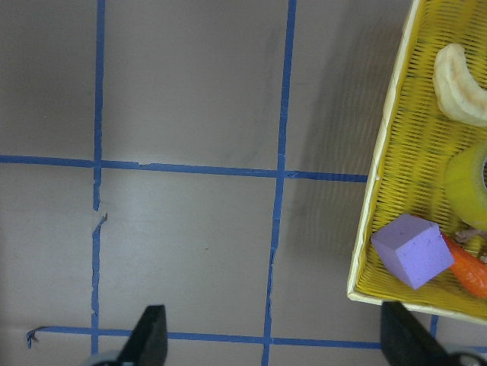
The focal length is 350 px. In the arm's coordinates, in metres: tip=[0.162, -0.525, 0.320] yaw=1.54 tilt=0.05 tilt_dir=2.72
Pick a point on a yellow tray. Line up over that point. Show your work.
Yellow tray: pixel (418, 140)
Where the gripper would land: (251, 213)
Gap right in the image ≈ 0.222 m
Gap up in the image ≈ 0.093 m
Image right, in the arm's axes = (cos(yaw), sin(yaw)) = (cos(1.54), sin(1.54)) = (0.031, 1.000)
Image up, in the arm's axes = (-sin(yaw), cos(yaw)) = (-1.000, 0.031)
Move = gap right * image right + gap up * image up = 0.222 * (0.031, 1.000) + 0.093 * (-1.000, 0.031) = (-0.086, 0.225) m
Target = tip + move = (0.162, -0.525) + (-0.086, 0.225) = (0.076, -0.300) m
Length of the move = sqrt((-0.086)^2 + 0.225^2) = 0.241 m
Lined up already (within 0.02 m)? 0.241 >= 0.02, so no
